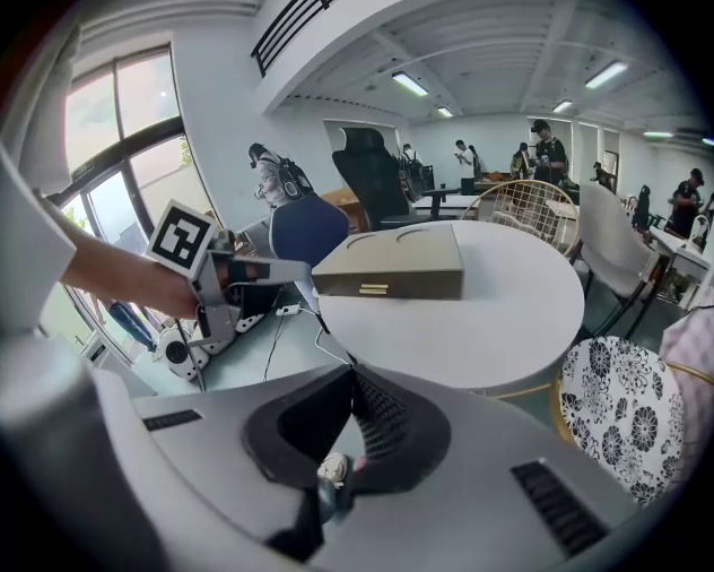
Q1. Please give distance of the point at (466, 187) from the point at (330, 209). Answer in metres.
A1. around 3.81 m

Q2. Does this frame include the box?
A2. yes

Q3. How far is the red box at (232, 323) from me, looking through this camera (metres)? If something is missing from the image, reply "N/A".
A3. N/A

